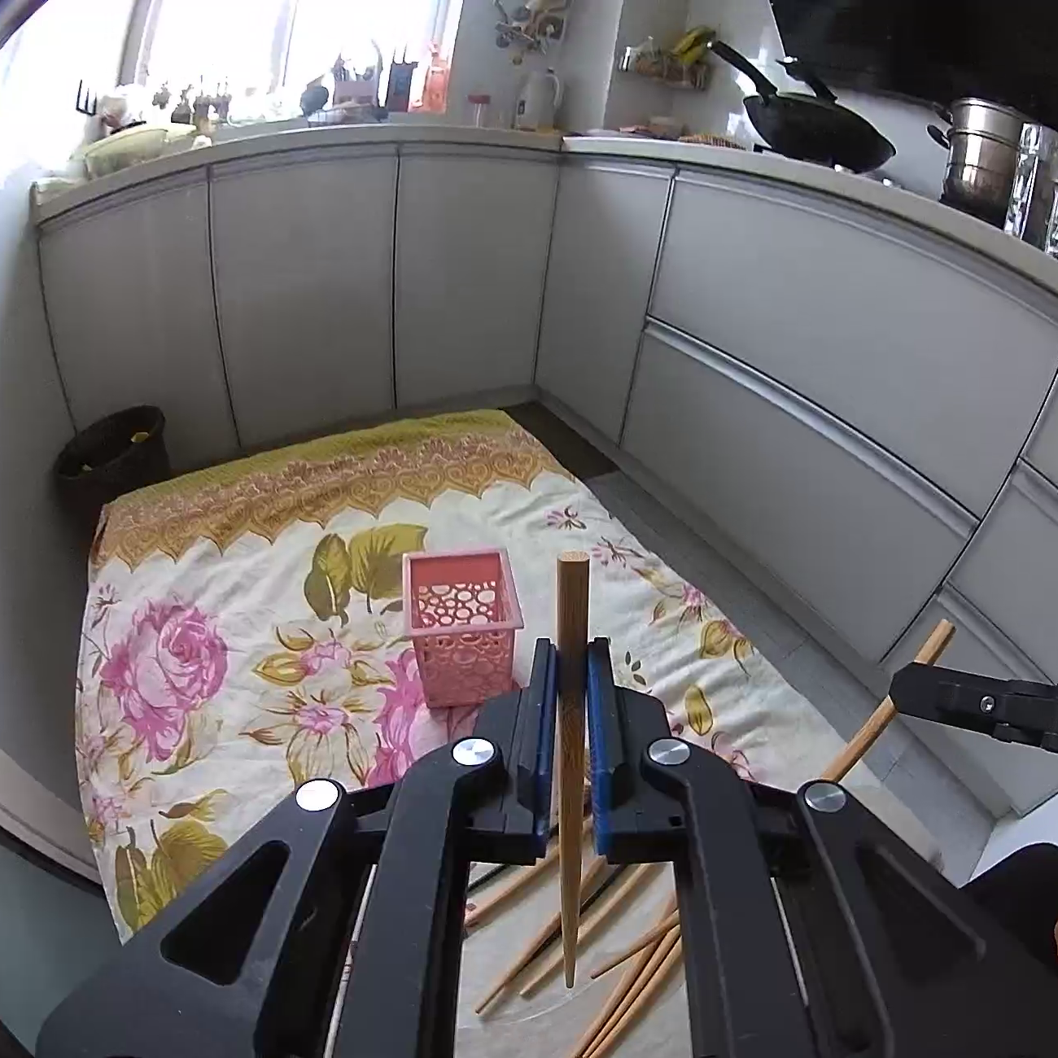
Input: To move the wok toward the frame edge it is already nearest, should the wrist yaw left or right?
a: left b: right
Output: a
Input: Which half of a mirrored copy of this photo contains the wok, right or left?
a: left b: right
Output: a
